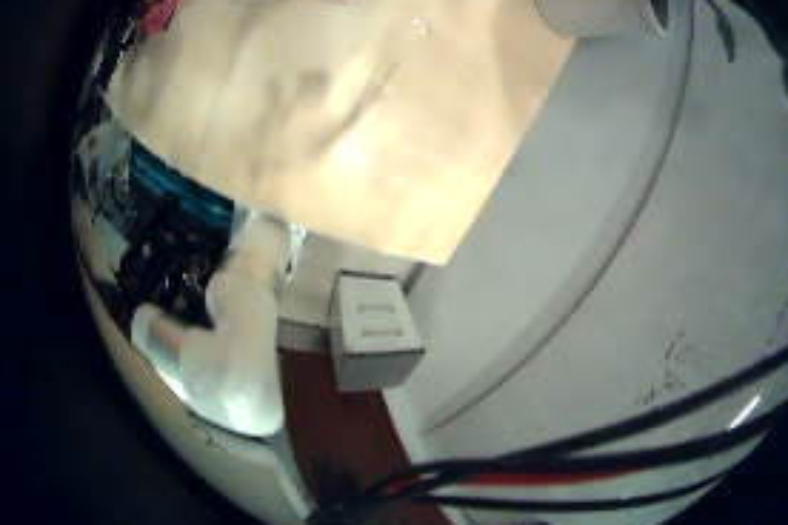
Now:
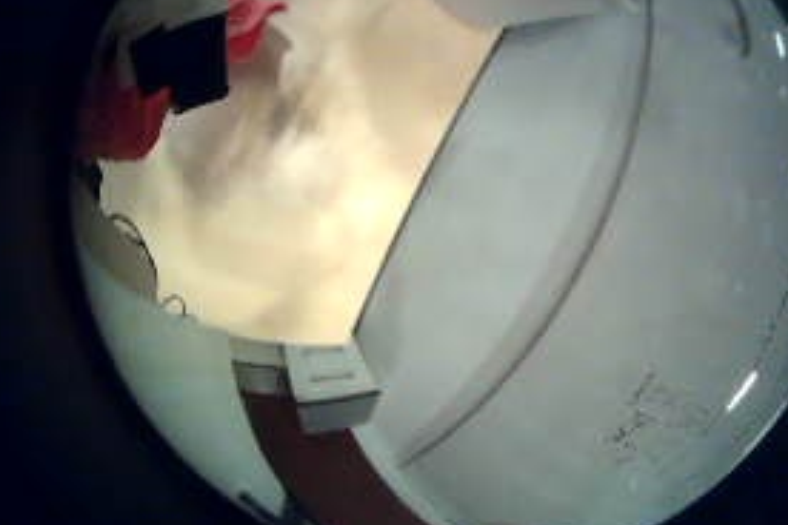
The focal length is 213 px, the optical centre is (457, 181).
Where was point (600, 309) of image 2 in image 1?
[638, 275]
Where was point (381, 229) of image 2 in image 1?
[492, 169]
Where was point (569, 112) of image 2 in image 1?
[621, 110]
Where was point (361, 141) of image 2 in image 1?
[494, 104]
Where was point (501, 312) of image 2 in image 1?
[550, 276]
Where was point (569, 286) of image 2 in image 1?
[613, 255]
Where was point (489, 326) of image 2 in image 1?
[538, 289]
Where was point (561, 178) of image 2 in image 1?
[611, 164]
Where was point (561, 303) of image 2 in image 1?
[604, 269]
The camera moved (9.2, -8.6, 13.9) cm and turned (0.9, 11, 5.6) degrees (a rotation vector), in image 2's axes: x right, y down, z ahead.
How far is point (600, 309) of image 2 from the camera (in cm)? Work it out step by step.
Match in image 1: (638, 275)
Lens distortion: too large to triangulate
Estimated depth: about 42.1 cm
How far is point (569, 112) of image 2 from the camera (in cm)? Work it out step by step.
Match in image 1: (621, 110)
Lens distortion: too large to triangulate
Estimated depth: about 65.3 cm
